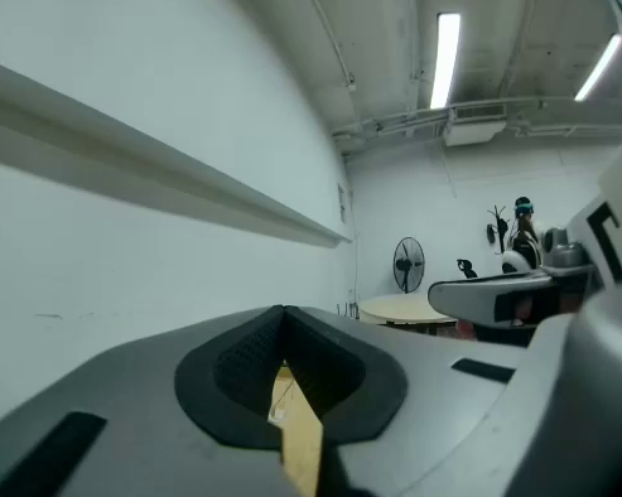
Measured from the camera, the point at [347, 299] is 10 feet away.
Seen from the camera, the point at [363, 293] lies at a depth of 11 feet.
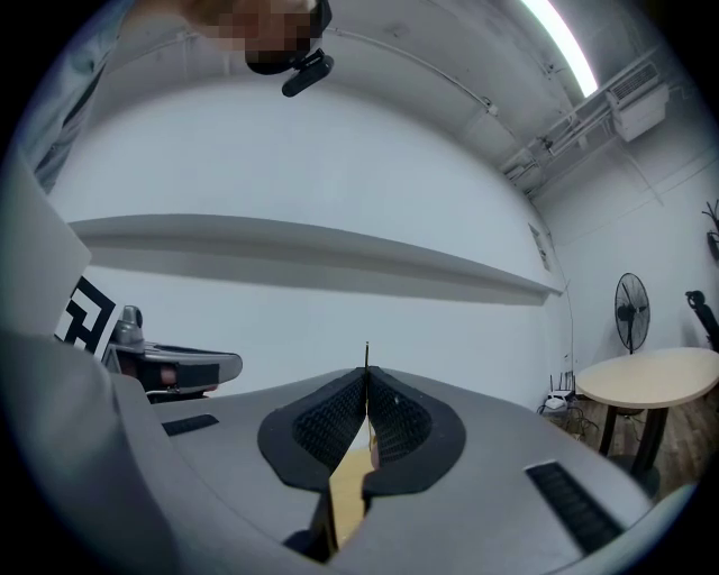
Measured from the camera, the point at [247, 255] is 2 feet away.
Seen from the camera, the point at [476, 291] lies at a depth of 3 feet.
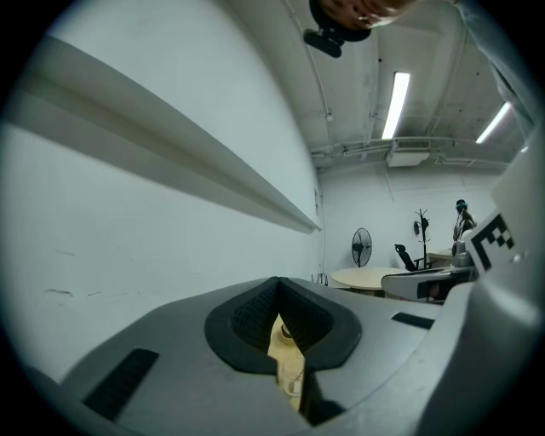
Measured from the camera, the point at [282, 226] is 4 feet away.
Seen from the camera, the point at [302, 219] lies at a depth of 6 feet.
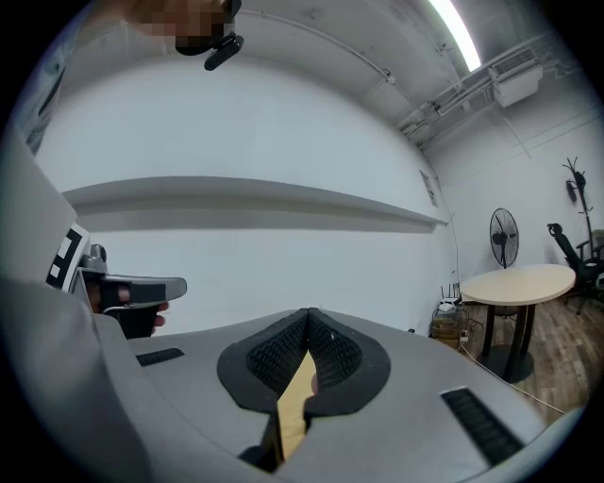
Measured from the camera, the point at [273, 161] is 2 feet away.
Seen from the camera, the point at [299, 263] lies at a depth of 2 feet.
